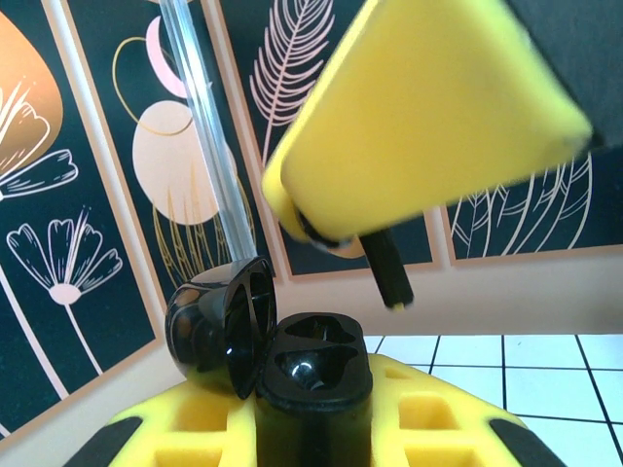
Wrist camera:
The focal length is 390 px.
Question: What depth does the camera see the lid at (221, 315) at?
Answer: 6.3 cm

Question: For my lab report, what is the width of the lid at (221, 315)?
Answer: 2.2 cm

